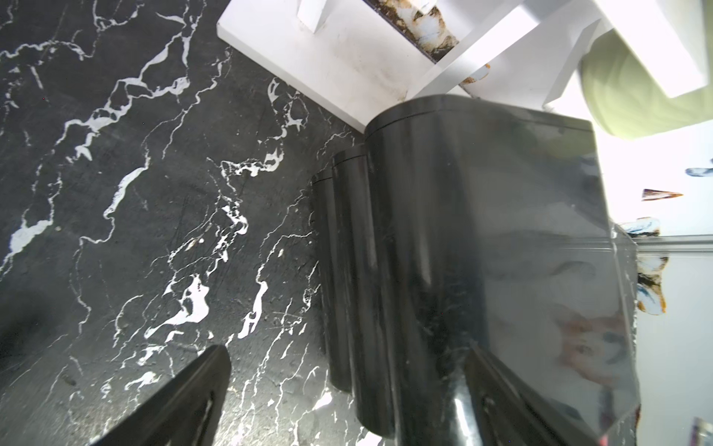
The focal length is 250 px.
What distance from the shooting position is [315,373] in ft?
0.863

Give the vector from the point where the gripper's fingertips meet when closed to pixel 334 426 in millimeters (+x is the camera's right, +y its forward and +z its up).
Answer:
(-15, 170, -157)

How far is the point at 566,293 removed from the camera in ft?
0.482

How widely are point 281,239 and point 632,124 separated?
345 mm

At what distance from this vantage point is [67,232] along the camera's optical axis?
0.197 metres

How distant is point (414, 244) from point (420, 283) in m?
0.018

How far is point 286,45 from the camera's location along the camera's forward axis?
27.6 centimetres

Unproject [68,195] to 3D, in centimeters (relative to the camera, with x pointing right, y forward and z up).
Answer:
(-22.4, 20.0, 1.7)

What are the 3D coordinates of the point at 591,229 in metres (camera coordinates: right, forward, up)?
(0.161, 0.165, -0.007)

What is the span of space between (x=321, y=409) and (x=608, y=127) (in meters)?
0.386

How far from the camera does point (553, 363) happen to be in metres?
0.135

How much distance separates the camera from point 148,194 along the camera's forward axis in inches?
8.71

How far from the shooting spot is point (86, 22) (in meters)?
0.217

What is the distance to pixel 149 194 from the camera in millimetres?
222

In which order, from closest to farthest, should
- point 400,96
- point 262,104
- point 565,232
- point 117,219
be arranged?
point 565,232 < point 117,219 < point 262,104 < point 400,96

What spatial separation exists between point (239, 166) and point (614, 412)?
334 mm

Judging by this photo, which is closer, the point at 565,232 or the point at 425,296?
the point at 425,296

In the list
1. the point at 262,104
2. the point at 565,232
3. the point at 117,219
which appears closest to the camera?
the point at 565,232

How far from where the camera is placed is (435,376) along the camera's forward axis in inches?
4.65

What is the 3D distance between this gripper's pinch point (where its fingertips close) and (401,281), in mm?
49

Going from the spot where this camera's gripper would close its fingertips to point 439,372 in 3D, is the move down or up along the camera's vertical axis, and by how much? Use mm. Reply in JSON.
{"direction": "down", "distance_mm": 18}

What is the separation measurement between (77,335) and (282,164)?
0.212m

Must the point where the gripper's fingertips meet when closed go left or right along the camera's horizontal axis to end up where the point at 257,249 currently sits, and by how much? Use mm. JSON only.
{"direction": "left", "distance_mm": 92}

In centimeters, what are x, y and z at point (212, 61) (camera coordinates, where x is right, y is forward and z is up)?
(-13.9, 25.6, 15.0)

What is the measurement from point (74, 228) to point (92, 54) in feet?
0.465

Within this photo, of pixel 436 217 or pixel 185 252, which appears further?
pixel 185 252

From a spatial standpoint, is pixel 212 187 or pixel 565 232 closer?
pixel 565 232
